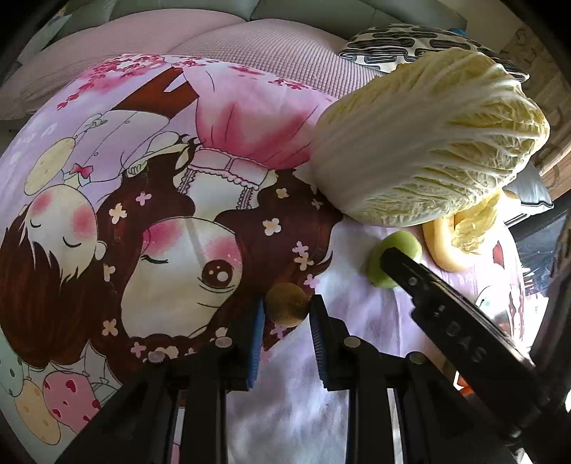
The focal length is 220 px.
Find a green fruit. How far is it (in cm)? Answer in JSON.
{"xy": [403, 240], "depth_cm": 15.2}
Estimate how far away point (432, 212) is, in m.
0.117
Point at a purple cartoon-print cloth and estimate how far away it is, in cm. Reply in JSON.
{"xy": [159, 195], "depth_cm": 13.1}
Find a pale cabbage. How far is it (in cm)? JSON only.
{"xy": [415, 147], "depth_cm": 8.7}
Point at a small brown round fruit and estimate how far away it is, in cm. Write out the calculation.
Pixel: (286, 300)
Edges: (286, 282), (286, 327)
Size in the image = 327 - 282 = 45 px
Real size ≈ 2.5 cm
Depth = focal length * real size / size in the image = 220 * 2.5 / 45 = 12.2 cm
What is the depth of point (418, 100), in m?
0.073
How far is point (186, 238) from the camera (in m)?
0.132
